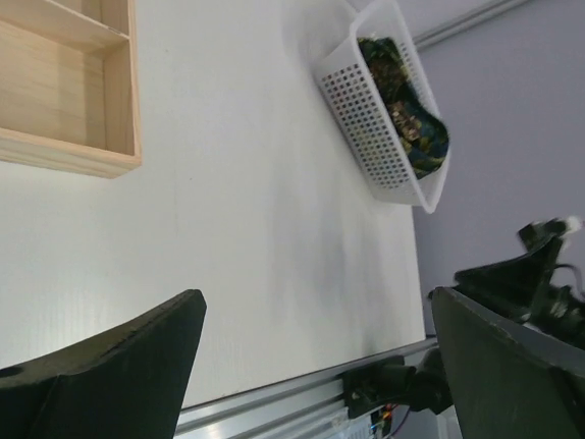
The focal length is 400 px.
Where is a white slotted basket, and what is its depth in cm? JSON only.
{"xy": [343, 76], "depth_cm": 62.7}
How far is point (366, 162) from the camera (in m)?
0.726
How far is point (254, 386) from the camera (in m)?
0.463
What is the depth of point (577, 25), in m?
0.807
